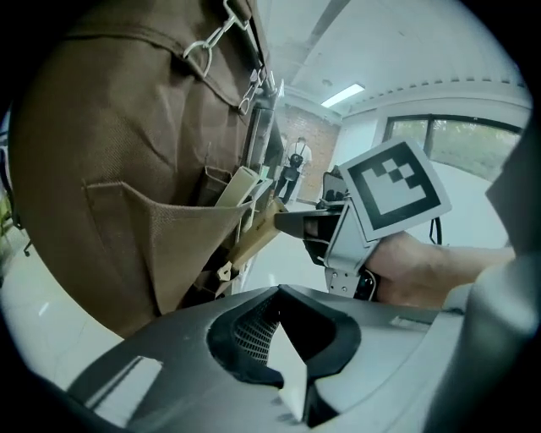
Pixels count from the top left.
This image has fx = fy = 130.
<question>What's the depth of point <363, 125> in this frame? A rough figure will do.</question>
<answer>From where the picture was taken, point <363, 125> is about 81 inches away.</answer>
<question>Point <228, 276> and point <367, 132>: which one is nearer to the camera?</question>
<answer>Of point <228, 276> and point <367, 132>, the one in front from the camera's view is point <228, 276>.</answer>
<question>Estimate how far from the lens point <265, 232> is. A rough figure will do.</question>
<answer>Point <265, 232> sits 8 inches from the camera.</answer>
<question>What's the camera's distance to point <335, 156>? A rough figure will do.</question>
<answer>Point <335, 156> lies at roughly 118 inches from the camera.</answer>
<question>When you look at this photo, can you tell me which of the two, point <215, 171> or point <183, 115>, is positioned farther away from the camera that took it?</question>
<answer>Comparing point <215, 171> with point <183, 115>, the object at greater depth is point <215, 171>.</answer>
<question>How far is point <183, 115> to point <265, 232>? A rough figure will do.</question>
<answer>Between point <183, 115> and point <265, 232>, the distance is 7 inches.</answer>
